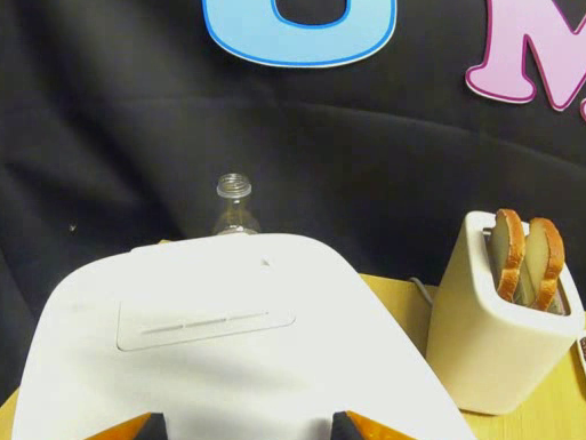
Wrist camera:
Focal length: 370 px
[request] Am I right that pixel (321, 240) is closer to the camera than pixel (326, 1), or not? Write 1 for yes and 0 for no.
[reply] 0
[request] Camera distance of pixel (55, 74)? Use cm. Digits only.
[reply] 51.5
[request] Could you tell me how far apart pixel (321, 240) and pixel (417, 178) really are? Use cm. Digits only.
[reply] 19.5
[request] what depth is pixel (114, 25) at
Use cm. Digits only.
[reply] 47.8
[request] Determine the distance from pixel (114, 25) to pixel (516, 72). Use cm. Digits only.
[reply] 62.6
